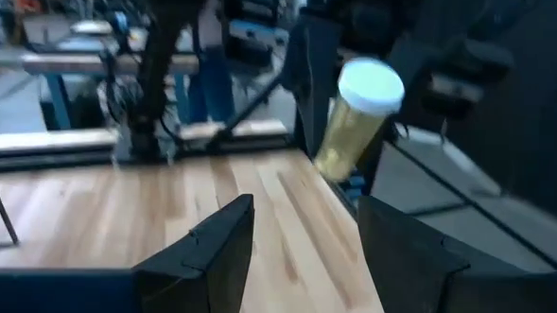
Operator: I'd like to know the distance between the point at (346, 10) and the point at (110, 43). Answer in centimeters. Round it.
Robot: 174
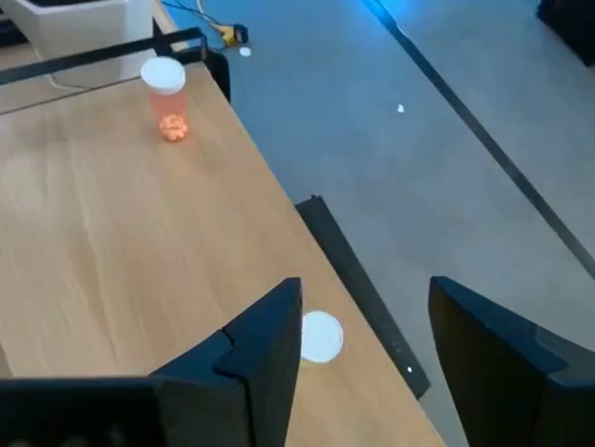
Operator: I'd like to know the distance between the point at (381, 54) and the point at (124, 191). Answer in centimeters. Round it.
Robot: 185
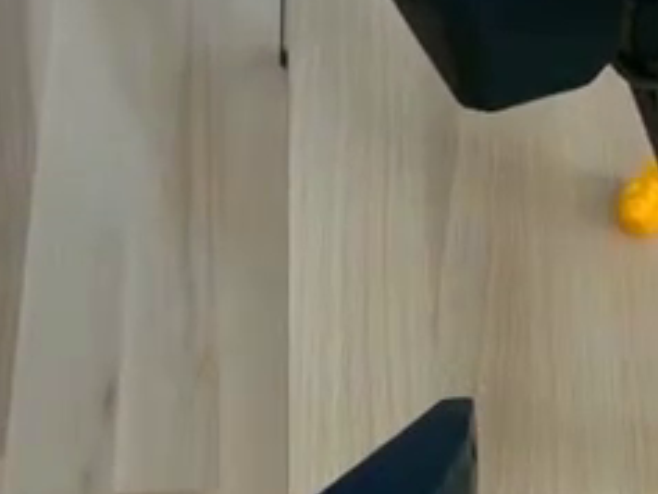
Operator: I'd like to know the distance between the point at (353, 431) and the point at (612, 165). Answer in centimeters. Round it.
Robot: 14
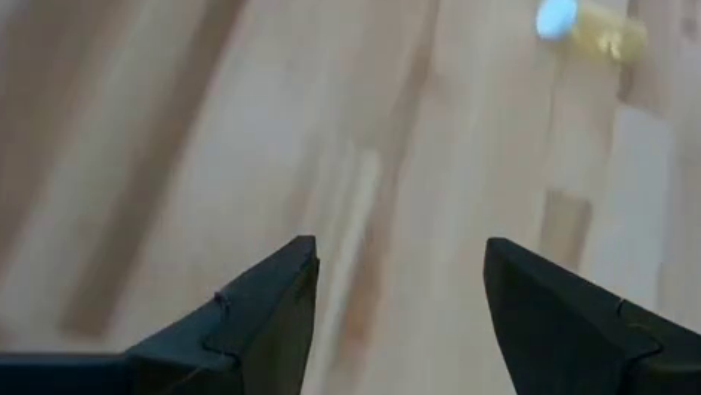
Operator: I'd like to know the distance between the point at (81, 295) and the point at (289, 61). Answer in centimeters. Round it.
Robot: 13
